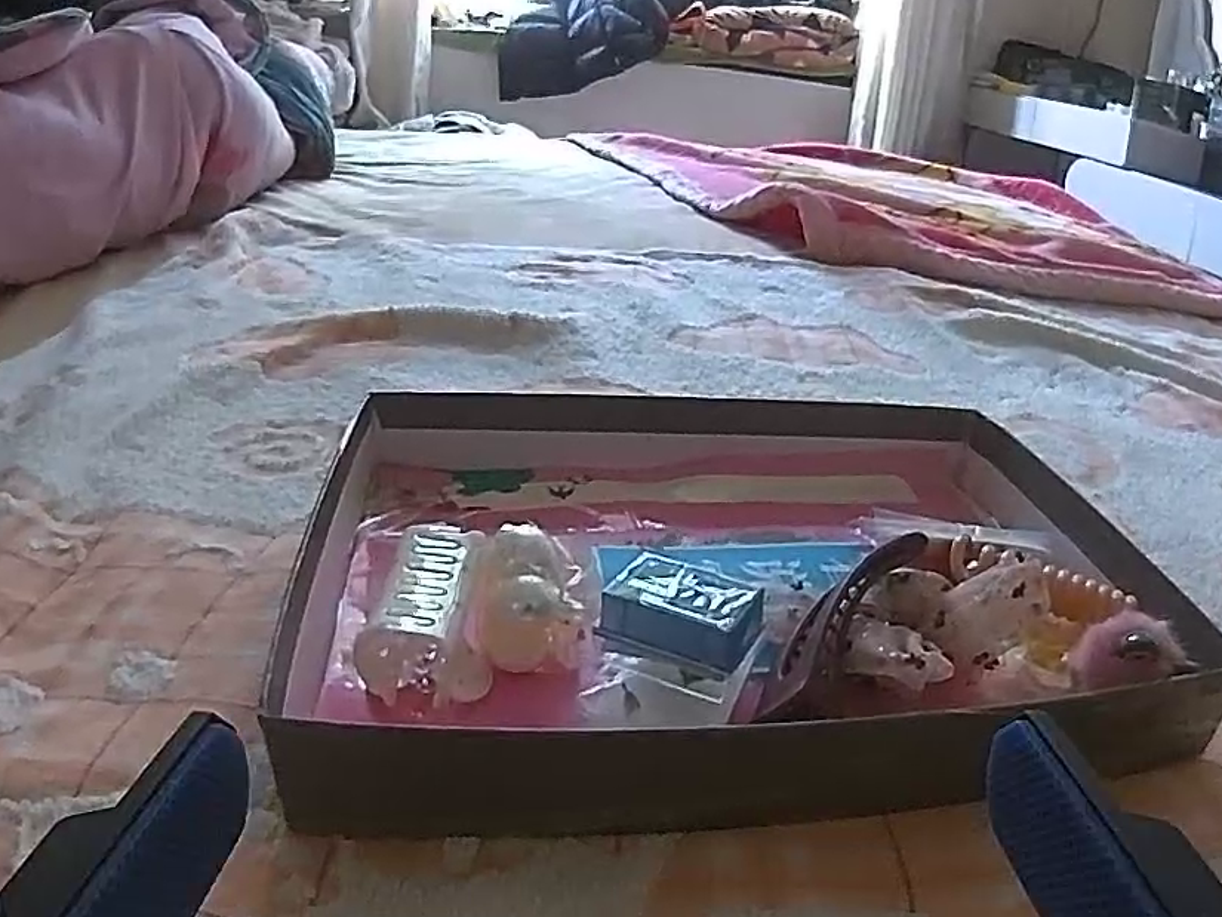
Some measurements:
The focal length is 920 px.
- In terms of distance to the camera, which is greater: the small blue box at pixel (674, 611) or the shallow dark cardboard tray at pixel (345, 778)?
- The small blue box.
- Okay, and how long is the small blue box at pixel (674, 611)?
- Approx. 4.6cm.
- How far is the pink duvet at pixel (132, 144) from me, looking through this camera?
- Approx. 69.3cm.
